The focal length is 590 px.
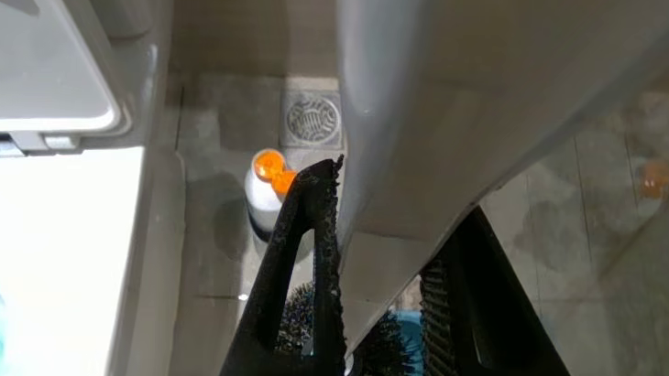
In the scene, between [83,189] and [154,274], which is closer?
[83,189]

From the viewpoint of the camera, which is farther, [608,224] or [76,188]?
[608,224]

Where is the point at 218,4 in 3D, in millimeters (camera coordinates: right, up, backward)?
(-153, 240, -774)

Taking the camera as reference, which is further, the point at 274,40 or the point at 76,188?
the point at 274,40

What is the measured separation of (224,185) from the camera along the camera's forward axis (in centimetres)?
88.0

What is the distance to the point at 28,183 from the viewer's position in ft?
1.409

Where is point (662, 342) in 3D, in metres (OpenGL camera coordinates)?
(0.455, -0.216, -0.822)

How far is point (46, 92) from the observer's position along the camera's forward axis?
1.241 feet

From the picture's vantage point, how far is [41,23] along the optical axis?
12.83 inches

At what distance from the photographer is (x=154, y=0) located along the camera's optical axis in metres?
0.449

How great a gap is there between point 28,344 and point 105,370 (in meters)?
0.056

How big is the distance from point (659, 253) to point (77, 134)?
2.661ft

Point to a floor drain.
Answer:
[312, 118]

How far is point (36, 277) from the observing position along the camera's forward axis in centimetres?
40.8

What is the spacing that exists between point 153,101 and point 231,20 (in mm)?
387

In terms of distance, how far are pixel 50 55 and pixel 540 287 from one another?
70.7 cm

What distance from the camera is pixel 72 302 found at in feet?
1.328

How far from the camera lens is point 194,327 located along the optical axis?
0.795m
